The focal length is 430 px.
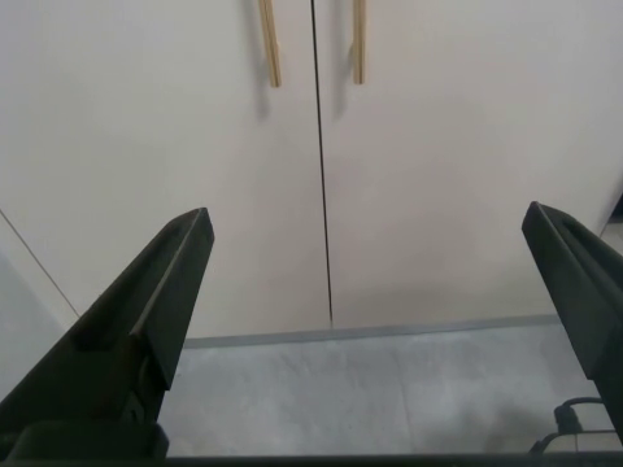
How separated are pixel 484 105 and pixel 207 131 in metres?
0.290

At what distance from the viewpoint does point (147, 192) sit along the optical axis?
498mm

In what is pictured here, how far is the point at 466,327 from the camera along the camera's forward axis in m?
0.790

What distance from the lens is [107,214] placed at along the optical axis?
0.521 meters

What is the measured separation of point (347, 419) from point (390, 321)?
175 millimetres

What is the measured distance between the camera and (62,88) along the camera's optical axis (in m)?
0.414

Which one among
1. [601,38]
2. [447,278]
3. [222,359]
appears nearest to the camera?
[601,38]

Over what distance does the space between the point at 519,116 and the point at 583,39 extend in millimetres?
88

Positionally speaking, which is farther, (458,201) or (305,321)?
(305,321)

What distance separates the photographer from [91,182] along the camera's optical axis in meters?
0.490

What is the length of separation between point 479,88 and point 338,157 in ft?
0.533

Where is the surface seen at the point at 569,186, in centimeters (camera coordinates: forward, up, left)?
(50.9, 5.9, -32.0)

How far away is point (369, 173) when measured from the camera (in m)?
0.491

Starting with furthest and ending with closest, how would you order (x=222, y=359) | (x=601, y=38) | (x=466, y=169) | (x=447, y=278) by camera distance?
(x=222, y=359) → (x=447, y=278) → (x=466, y=169) → (x=601, y=38)

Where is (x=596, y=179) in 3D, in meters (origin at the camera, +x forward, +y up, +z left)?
(0.505, 0.067, -0.353)

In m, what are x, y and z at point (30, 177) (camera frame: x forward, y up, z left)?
(0.487, 0.062, 0.310)

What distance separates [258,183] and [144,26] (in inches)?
7.34

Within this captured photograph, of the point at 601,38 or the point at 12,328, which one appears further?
the point at 12,328

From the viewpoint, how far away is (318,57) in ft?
1.323

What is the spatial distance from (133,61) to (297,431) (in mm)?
566

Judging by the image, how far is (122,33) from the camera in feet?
1.245

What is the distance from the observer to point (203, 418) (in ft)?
2.289

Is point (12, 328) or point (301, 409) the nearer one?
point (12, 328)
